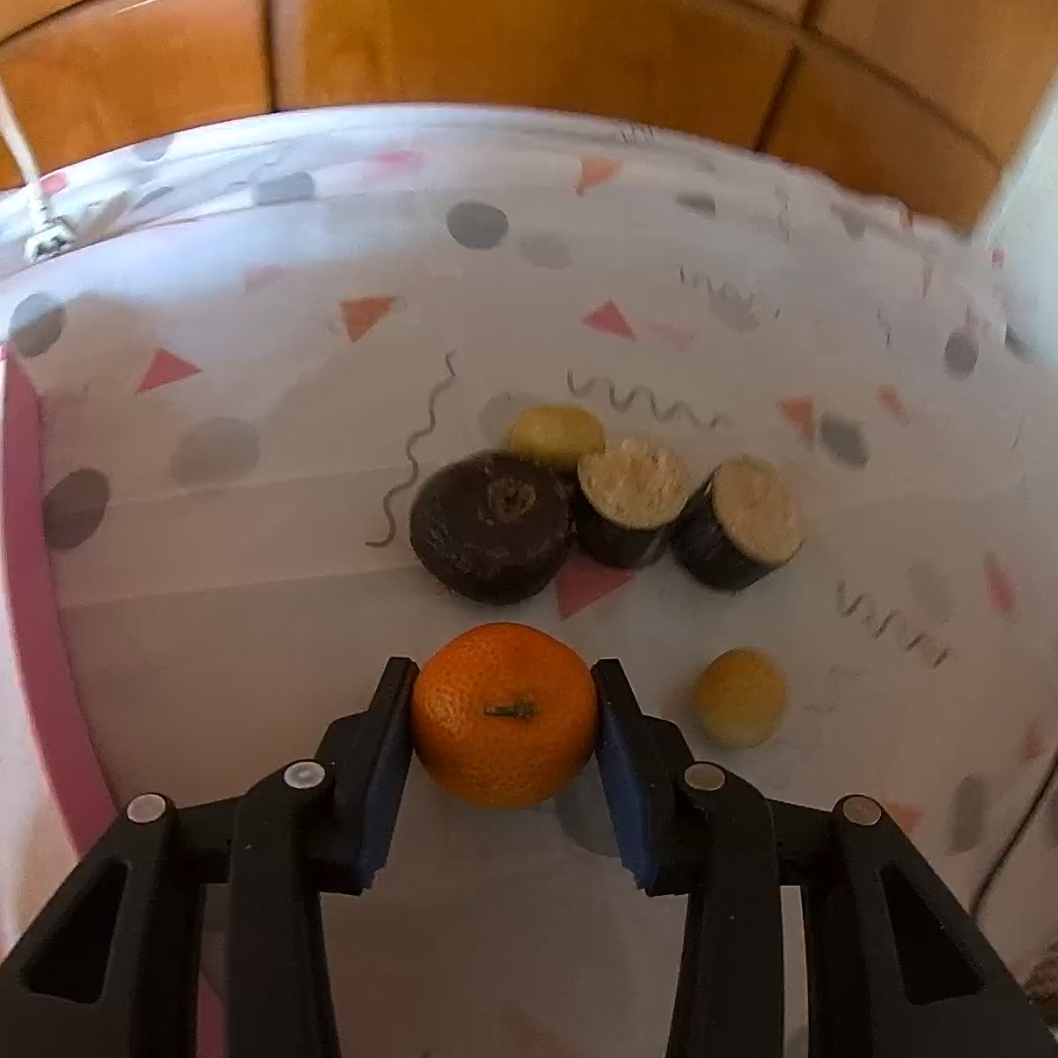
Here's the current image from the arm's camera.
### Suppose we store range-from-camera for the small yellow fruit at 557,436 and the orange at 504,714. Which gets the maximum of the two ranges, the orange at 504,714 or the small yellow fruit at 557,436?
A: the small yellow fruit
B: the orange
A

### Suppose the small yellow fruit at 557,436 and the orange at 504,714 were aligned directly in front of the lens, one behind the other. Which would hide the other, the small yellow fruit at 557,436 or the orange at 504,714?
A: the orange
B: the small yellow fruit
A

